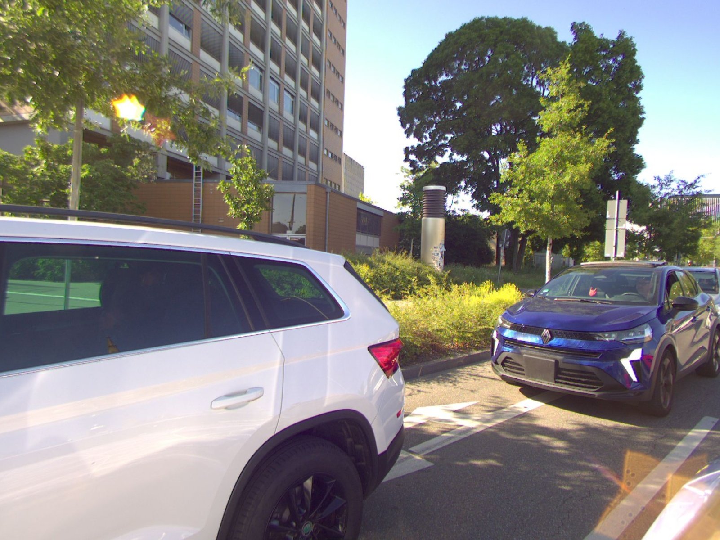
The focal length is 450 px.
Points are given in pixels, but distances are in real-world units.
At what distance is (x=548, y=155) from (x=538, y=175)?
73 centimetres

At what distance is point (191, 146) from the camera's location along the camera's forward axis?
4.52 meters

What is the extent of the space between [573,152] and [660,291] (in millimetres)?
5522

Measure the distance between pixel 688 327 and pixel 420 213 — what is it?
1790 cm

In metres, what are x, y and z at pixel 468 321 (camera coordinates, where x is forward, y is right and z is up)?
(7.76, 1.84, -0.84)

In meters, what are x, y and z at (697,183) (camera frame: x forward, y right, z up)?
(28.59, 20.81, 5.16)

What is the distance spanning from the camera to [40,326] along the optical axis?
2.50 meters

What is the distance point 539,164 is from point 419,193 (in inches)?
428

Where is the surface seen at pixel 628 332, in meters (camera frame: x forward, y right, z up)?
(4.64, 2.70, -0.60)

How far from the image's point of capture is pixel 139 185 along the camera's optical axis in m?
24.6

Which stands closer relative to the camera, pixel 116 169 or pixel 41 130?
pixel 41 130

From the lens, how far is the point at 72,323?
8.79ft

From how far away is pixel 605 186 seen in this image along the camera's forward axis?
32.7 metres

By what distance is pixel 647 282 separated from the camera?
19.9 feet

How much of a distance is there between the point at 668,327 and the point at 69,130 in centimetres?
616

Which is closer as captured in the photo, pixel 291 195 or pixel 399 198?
pixel 399 198

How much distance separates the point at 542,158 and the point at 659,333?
7.47 m

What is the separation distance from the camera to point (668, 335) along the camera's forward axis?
4683 millimetres

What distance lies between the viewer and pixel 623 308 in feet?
15.9

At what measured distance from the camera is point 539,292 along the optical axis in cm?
614

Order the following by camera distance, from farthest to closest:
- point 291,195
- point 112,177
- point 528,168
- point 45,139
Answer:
point 291,195 → point 112,177 → point 528,168 → point 45,139

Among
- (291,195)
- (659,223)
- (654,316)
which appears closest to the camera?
(654,316)

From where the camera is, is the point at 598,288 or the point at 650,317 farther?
the point at 598,288
